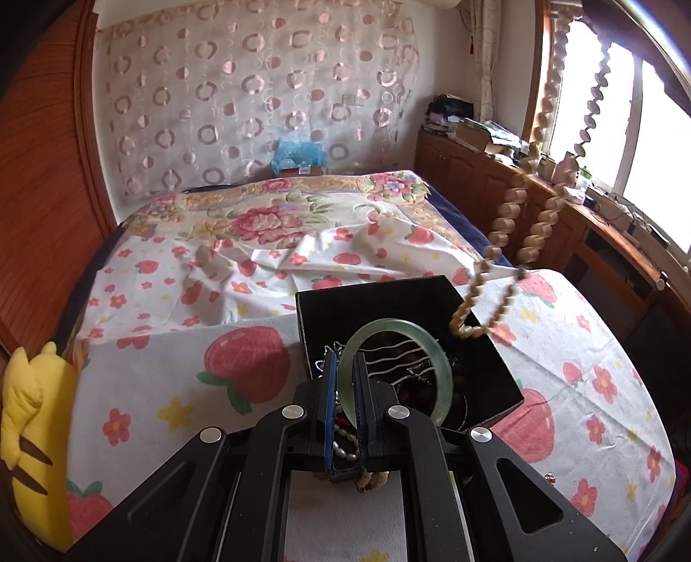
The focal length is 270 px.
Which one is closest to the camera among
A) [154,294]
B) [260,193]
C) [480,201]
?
[154,294]

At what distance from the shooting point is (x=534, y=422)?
171 mm

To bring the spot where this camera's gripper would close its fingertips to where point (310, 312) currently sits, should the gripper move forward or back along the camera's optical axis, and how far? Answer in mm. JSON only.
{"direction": "forward", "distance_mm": 65}

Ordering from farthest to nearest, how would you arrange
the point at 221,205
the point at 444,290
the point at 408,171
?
the point at 408,171 → the point at 221,205 → the point at 444,290

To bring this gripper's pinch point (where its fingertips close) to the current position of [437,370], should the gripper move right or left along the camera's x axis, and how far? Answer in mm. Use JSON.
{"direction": "right", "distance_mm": 50}

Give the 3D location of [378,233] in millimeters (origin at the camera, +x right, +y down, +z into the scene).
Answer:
(101, -188, 806)

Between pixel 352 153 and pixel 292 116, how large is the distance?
0.53 m

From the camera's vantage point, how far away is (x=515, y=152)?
1.29m

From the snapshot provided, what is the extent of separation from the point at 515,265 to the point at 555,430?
1.39 metres

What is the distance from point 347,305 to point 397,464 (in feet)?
0.48

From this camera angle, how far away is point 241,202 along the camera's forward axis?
40.36 inches

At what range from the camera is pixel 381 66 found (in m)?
1.35

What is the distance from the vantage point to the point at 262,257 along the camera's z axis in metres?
0.73

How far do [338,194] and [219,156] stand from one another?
107.0 cm

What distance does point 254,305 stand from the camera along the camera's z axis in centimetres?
51.4

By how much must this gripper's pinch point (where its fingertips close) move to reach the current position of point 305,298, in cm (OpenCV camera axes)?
(-2.9, -3.2, 5.9)

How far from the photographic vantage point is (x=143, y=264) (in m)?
0.63

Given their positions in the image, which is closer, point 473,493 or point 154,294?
point 473,493

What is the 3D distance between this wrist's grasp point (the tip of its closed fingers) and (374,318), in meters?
0.09

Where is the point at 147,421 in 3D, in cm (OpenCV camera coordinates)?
(-15.9, 10.2, 15.2)

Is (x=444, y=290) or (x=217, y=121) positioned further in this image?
(x=217, y=121)

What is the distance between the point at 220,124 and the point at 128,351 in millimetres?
1777

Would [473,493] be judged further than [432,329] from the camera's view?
No

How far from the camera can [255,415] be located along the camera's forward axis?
0.571 ft

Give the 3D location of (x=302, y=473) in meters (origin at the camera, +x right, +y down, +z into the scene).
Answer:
(-0.028, 0.119, 0.146)

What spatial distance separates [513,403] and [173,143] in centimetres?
205.3

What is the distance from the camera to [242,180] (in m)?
1.71
